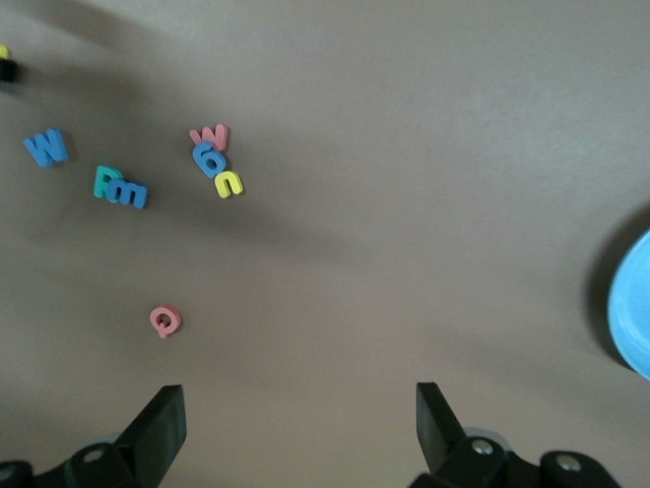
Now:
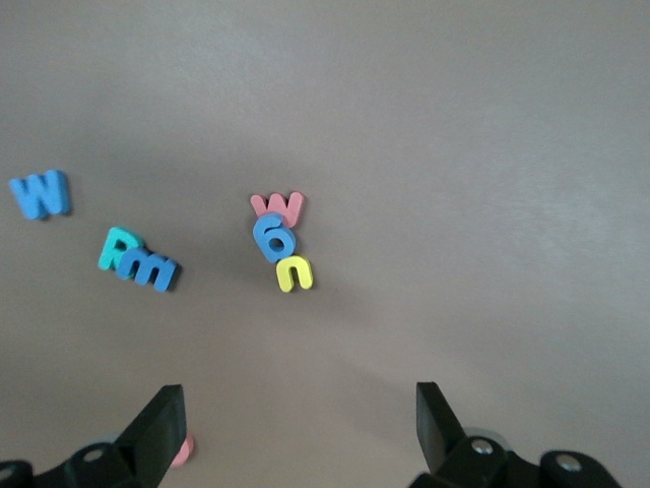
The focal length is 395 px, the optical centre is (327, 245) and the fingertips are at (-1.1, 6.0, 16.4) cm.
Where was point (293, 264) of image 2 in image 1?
[225, 177]
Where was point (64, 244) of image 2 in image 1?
[68, 182]
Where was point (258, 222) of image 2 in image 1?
[195, 148]
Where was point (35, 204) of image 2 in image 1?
[43, 156]
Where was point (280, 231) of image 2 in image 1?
[212, 153]
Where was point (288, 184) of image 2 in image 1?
[214, 119]
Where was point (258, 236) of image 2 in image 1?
[197, 159]
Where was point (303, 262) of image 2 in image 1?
[232, 175]
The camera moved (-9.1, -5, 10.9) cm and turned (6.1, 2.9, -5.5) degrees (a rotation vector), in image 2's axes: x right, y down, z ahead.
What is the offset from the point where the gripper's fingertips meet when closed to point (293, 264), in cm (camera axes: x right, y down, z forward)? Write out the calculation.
In image 1: (225, 177)
Lens distortion: small
Without the rotation = (225, 177) rotated by (-6.1, -2.9, 5.5) degrees = (210, 209)
Parallax in x = 210 - 293 = -83 px
Pixels from centre = 210 - 327 = -117 px
Depth = (focal length * move right - pixels from centre * move ahead) / parallax = (395 * (-9.1) - (-117) * 10.9) / (-83) = (-3594.5 - (-1275.3)) / (-83) = -2319.2 / (-83) = 27.9 cm
Right of the camera = (x - centre x) * depth / focal length = (293 - 327) * 27.9 / 395 = -2.4 cm
Down from the camera = (y - centre y) * depth / focal length = (264 - 245) * 27.9 / 395 = 1.3 cm
From the fingertips = (right, down, depth) - fingertips = (-2.4, 1.3, 27.9) - (-1.1, 6.0, 16.4) = (-1.3, -4.7, 11.5) cm
Between the fingers? no
